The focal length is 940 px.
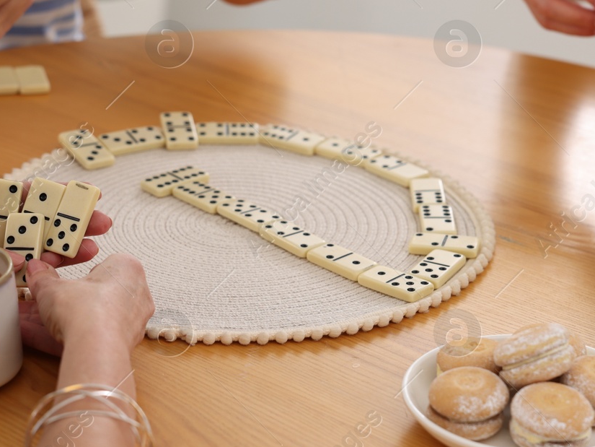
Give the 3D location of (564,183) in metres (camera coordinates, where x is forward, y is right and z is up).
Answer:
(1.19, 0.34, 0.05)

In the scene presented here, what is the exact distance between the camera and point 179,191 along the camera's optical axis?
44.2 inches

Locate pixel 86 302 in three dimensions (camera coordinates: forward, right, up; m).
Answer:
(0.79, -0.18, -0.07)

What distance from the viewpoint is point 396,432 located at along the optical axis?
76 centimetres

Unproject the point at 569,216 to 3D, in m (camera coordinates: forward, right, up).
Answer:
(1.11, 0.32, 0.01)

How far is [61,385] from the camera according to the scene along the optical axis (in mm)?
702

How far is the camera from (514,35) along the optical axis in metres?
3.09

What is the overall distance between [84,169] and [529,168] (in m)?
0.57

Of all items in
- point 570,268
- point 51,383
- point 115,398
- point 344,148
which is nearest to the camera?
point 115,398

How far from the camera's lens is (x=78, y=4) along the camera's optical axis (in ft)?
6.14

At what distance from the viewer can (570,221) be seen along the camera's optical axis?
110 centimetres

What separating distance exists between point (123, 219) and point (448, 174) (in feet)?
1.37

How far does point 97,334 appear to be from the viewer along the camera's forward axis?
2.45ft

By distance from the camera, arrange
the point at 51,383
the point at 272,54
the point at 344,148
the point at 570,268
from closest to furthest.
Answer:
1. the point at 51,383
2. the point at 570,268
3. the point at 344,148
4. the point at 272,54

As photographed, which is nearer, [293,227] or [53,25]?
[293,227]

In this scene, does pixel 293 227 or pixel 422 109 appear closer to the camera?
pixel 293 227

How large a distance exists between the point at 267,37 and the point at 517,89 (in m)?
0.47

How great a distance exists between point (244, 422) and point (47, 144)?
62 cm

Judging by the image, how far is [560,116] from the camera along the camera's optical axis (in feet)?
4.53

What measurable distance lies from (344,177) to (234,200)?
161mm

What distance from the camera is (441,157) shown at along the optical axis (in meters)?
1.25

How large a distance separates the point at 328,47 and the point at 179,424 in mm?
1004

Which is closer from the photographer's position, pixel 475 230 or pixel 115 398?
pixel 115 398
